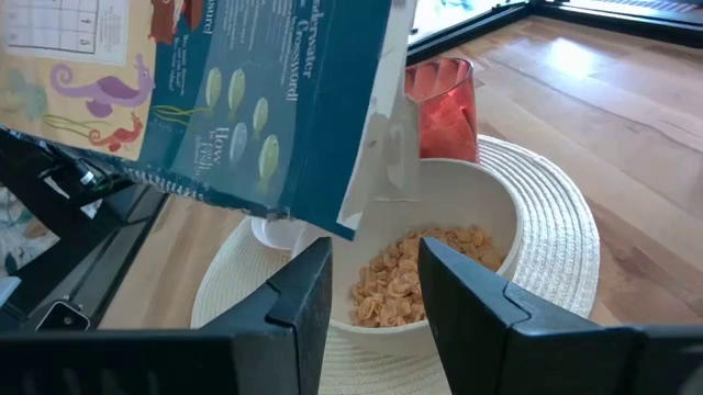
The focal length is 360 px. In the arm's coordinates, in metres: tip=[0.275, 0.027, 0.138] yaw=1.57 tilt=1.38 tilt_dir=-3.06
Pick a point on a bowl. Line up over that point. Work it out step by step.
Bowl: at (465, 198)
Going straight down, the gripper lands: below the image
Error right in the image ≈ 0.042 m
Error up in the image ≈ 0.135 m
Image right, in the arm's axes = (cos(yaw), sin(yaw)) = (cos(1.57), sin(1.57)) = (0.001, 1.000)
Image up, in the arm's axes = (-sin(yaw), cos(yaw)) = (-1.000, 0.001)
Move = error right · image right + error up · image up = 0.042 · (0.001, 1.000) + 0.135 · (-1.000, 0.001) = (-0.135, 0.042) m
Target = tip + move = (0.275, 0.027) + (-0.135, 0.042) = (0.140, 0.069) m
Length of the move = √((-0.135)² + 0.042²) = 0.141 m
Lined up already (within 0.02 m)? 0.141 ≥ 0.02, so no
